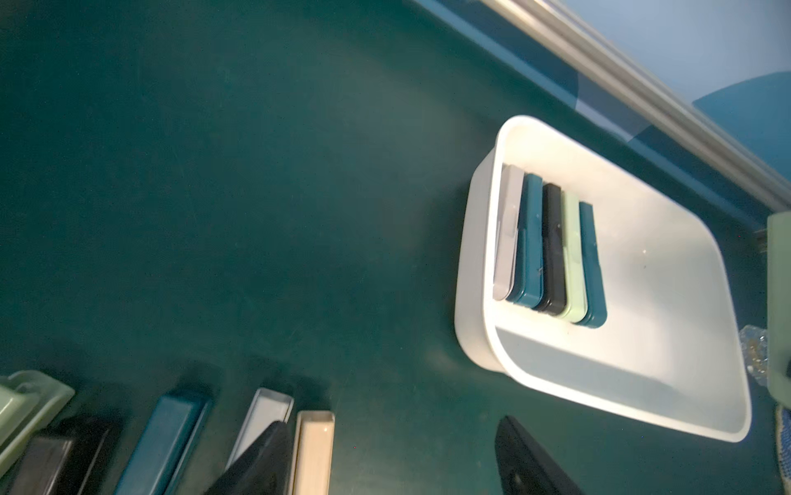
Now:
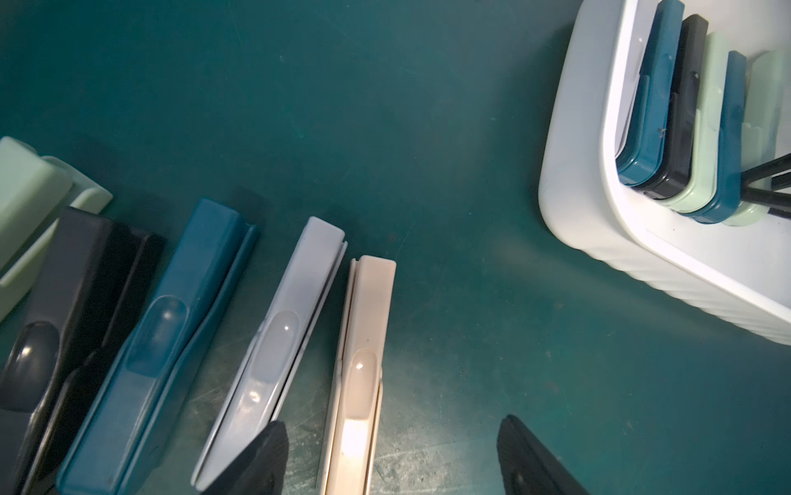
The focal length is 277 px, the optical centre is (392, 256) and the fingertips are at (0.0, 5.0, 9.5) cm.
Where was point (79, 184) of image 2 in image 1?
[44, 395]
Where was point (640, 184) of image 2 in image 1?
[534, 306]
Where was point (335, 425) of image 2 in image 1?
out of view
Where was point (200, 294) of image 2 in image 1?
[155, 490]
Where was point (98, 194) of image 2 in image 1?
[62, 398]
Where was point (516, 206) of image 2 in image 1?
[440, 331]
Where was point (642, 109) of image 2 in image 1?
[523, 255]
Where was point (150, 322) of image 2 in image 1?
out of view
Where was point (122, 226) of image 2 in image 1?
[84, 427]
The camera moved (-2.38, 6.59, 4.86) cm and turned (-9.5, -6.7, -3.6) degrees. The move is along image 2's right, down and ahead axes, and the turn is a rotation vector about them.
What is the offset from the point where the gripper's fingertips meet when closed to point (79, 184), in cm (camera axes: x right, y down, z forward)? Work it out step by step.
Match in image 1: (44, 395)
Lens distortion: small, but non-square pixels can throw off triangulation
Depth ≈ 13.7 cm
Right of the camera ≈ -15.5 cm
Down from the camera ≈ -3.4 cm
From the fingertips = (right, down, depth) − fingertips = (-15.5, -3.4, 13.7) − (0.0, 5.0, 9.5) = (-15.5, -8.4, 4.2) cm
Between the fingers? no
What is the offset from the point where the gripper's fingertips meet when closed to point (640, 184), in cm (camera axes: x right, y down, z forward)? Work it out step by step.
Match in image 1: (534, 306)
Lens distortion: small, but non-square pixels can throw off triangulation
Depth ≈ 21.8 cm
Right of the camera ≈ 19.6 cm
Down from the camera ≈ -5.4 cm
From the fingertips = (right, down, depth) − fingertips = (19.6, -5.4, 21.8) − (0.0, 5.0, 9.5) = (19.6, -10.4, 12.3) cm
Between the fingers? no
